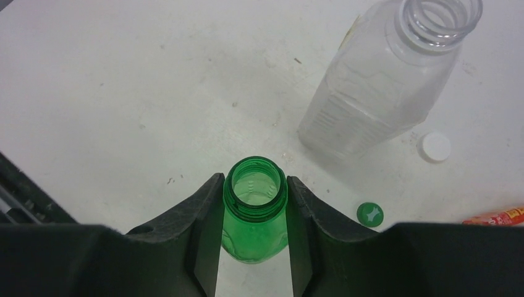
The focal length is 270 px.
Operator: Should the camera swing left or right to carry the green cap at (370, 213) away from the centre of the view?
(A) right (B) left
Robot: (B) left
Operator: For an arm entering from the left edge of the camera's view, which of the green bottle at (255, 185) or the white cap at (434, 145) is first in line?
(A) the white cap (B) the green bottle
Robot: (B) the green bottle
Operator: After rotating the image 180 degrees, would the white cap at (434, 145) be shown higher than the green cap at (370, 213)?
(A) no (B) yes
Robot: (A) no
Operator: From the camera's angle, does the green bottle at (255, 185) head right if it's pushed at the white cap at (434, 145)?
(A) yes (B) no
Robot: (A) yes
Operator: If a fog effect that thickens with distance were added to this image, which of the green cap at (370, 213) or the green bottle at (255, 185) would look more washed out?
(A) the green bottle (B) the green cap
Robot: (B) the green cap
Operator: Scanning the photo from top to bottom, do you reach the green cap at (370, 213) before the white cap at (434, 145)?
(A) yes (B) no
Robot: (B) no
